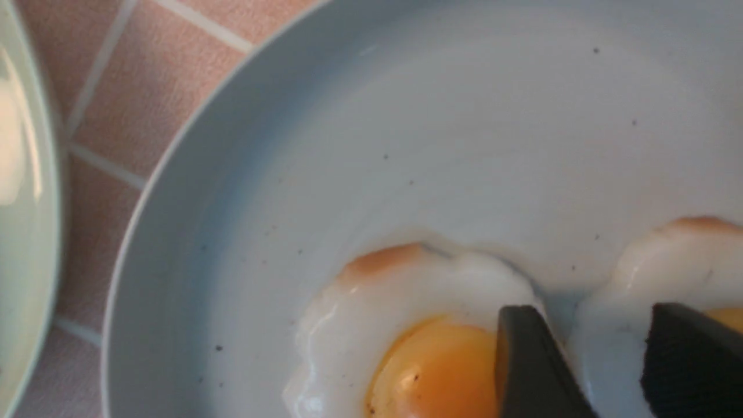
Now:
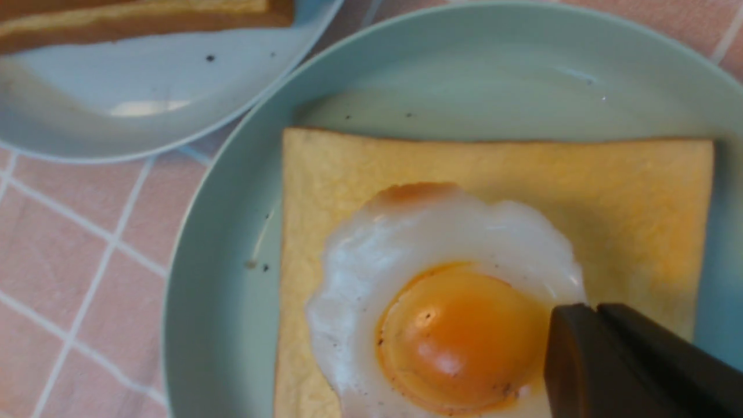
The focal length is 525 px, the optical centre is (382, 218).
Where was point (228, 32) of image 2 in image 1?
out of view
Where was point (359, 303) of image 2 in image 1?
moved
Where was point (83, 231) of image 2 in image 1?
out of view
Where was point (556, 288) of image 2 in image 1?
moved
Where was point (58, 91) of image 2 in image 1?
out of view
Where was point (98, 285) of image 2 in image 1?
out of view
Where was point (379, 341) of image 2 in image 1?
moved
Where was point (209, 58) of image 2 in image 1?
out of view
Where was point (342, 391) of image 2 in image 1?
out of view
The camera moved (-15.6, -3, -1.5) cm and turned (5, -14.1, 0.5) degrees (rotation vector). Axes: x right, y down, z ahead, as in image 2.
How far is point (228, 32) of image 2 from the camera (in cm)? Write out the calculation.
In image 1: out of view, so can't triangulate
Depth ≈ 18.6 cm
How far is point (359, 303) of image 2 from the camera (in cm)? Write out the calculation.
In image 1: it moved, so can't triangulate
Depth ≈ 12.2 cm
